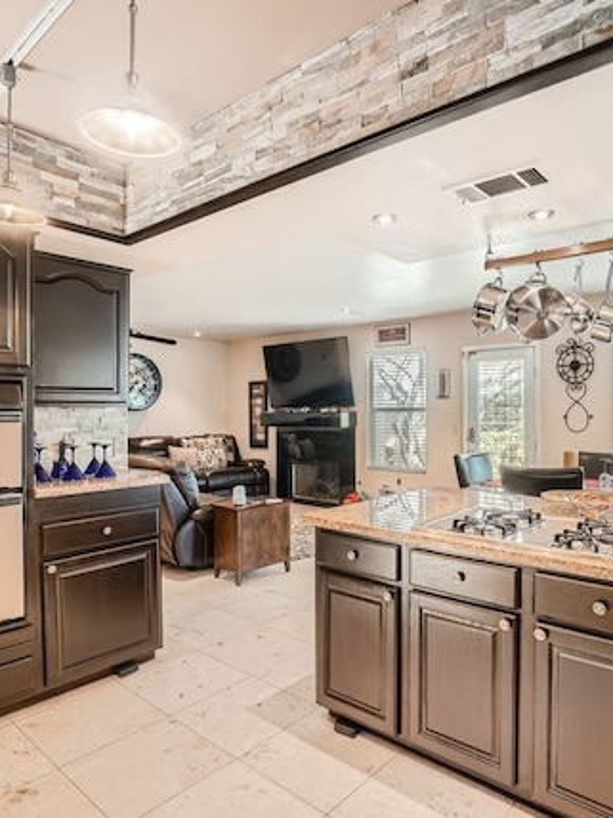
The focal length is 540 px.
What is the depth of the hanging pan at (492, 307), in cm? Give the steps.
Edge pixels: (500, 273), (494, 332)
Physical size ≈ 30.8 cm
Size in pixels = √((500 − 494)² + (332 − 273)²) = 59 px
Distance from the camera = focal length × physical size ÷ size in pixels = 540 × 30.8 ÷ 59 = 281.9 cm
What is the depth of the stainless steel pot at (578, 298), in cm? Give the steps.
Edge pixels: (577, 261), (582, 334)
Physical size ≈ 38.0 cm
Size in pixels = √((582 − 577)² + (334 − 261)²) = 73 px
Distance from the camera = focal length × physical size ÷ size in pixels = 540 × 38.0 ÷ 73 = 281.1 cm
